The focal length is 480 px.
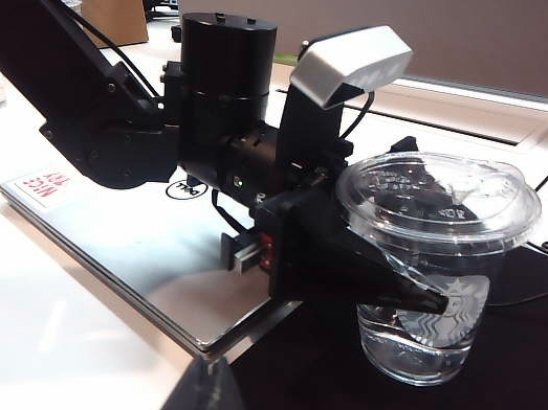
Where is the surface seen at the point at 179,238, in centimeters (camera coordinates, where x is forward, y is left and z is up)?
(37.3, 7.4, -2.7)

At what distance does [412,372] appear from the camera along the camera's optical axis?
260 mm

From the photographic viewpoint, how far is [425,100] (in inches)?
27.02

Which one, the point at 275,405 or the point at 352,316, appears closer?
the point at 275,405

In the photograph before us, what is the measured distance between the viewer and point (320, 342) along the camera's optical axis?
11.44 inches

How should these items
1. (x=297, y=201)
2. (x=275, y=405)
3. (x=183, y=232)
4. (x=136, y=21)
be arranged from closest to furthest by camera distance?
1. (x=297, y=201)
2. (x=275, y=405)
3. (x=183, y=232)
4. (x=136, y=21)

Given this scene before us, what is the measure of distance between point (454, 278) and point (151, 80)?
74.8 cm

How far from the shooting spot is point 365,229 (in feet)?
0.734

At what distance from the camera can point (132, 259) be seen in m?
0.353

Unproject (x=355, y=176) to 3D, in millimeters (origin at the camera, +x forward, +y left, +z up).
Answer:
(252, -43, 15)

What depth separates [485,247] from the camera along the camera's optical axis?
20.3cm

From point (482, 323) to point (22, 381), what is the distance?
28.0 cm

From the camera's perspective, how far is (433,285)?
221mm

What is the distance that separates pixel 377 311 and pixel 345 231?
0.047 meters

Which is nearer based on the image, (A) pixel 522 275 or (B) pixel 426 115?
(A) pixel 522 275

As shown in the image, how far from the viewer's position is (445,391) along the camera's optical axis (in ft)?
0.853

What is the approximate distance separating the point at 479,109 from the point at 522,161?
0.161 metres

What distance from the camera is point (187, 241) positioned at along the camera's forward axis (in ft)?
1.213

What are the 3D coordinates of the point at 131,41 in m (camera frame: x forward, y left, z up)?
(1.123, 0.342, 0.393)

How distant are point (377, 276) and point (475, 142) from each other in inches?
15.13

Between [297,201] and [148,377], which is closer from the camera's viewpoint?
[297,201]

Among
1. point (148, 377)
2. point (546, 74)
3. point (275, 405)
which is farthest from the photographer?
point (546, 74)

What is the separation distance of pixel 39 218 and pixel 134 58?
0.685m
